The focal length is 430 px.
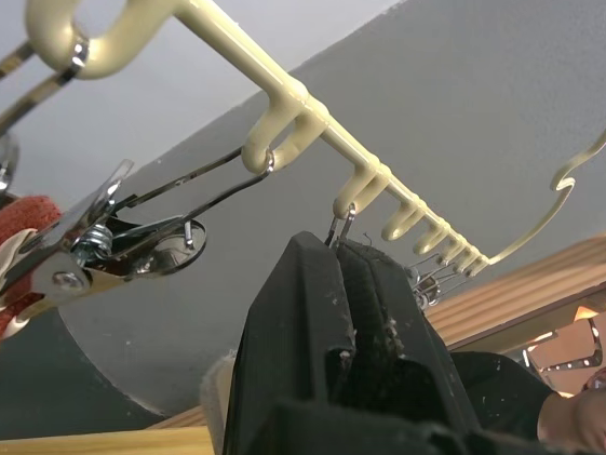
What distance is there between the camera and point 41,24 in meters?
0.079

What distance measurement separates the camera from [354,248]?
8.9cm

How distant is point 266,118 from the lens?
0.106 metres

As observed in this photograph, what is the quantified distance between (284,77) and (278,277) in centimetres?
5.0

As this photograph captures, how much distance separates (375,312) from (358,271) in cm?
1.1

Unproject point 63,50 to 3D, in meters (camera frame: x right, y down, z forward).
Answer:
(-0.047, -0.035, 0.082)

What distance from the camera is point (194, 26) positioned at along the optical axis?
0.281 ft

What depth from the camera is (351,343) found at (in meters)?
0.063

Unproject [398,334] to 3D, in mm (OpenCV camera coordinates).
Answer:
(15, 16, 66)

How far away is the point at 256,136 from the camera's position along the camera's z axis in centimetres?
11.5

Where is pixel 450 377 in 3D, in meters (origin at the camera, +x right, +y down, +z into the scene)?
(0.022, 0.023, 0.065)

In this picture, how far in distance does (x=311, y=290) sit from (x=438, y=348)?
0.022m

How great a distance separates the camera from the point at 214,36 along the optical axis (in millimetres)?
88

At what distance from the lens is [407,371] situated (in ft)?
0.208

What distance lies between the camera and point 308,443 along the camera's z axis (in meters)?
0.043
